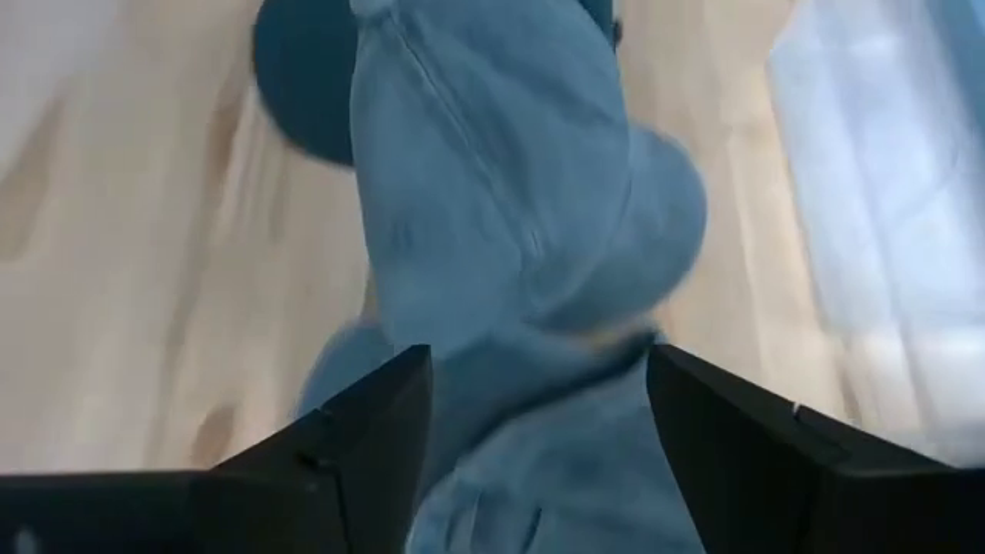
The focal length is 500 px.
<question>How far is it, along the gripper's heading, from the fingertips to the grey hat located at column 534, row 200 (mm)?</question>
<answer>Roughly 66 millimeters</answer>
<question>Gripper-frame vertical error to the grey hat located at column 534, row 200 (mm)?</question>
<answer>21 millimeters up</answer>
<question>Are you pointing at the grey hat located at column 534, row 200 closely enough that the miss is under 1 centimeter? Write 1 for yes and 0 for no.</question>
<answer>0</answer>
